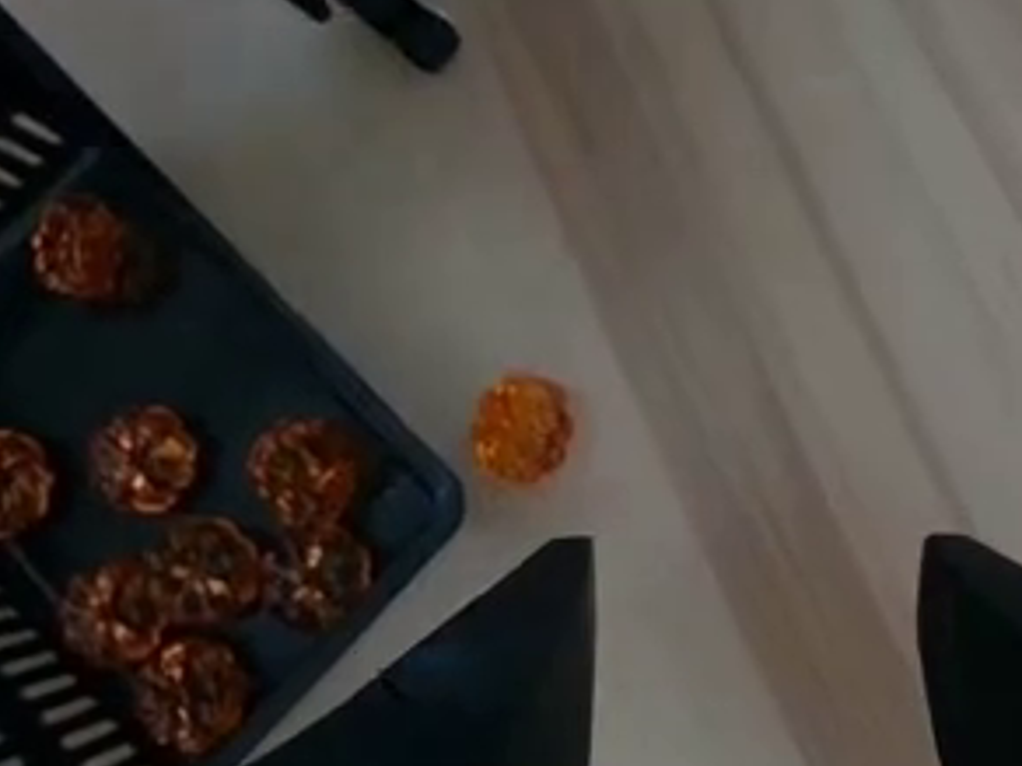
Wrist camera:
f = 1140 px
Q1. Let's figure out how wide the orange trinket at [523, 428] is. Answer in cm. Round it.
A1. 2 cm wide.

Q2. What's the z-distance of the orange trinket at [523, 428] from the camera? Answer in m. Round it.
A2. Somewhere near 0.24 m.

